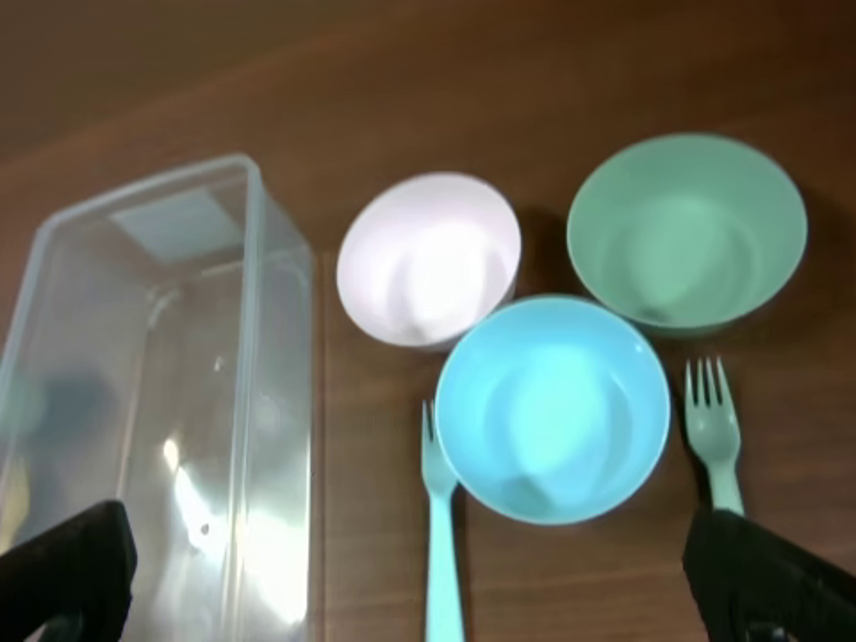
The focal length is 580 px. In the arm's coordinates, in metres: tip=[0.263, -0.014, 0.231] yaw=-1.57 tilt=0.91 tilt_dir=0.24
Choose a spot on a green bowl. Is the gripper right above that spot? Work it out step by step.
Green bowl: at (689, 211)
Going straight down, the gripper lands at: (561, 576)
Offset right in the picture ≈ 0.099 m
Offset up in the picture ≈ 0.212 m
Picture right, in the arm's axes = (cos(yaw), sin(yaw)) = (cos(-1.57), sin(-1.57)) = (0.001, -1.000)
Picture up, in the arm's axes = (-sin(yaw), cos(yaw)) = (1.000, 0.001)
Move = offset right × picture right + offset up × picture up = 0.099 × (0.001, -1.000) + 0.212 × (1.000, 0.001) = (0.212, -0.099) m
New position = tip + move = (0.263, -0.014) + (0.212, -0.099) = (0.475, -0.113) m
Distance to move = √(0.212² + (-0.099)²) = 0.234 m
Lined up (within 0.02 m)? 0.234 ≥ 0.02, so no
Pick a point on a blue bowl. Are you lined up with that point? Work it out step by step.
Blue bowl: at (555, 403)
Going straight down, the gripper lands at: (561, 576)
Offset right in the picture ≈ 0.005 m
Offset up in the picture ≈ 0.094 m
Picture right, in the arm's axes = (cos(yaw), sin(yaw)) = (cos(-1.57), sin(-1.57)) = (0.001, -1.000)
Picture up, in the arm's axes = (-sin(yaw), cos(yaw)) = (1.000, 0.001)
Move = offset right × picture right + offset up × picture up = 0.005 × (0.001, -1.000) + 0.094 × (1.000, 0.001) = (0.094, -0.005) m
New position = tip + move = (0.263, -0.014) + (0.094, -0.005) = (0.357, -0.019) m
Distance to move = √(0.094² + (-0.005)²) = 0.094 m
Lined up (within 0.02 m)? 0.094 ≥ 0.02, so no
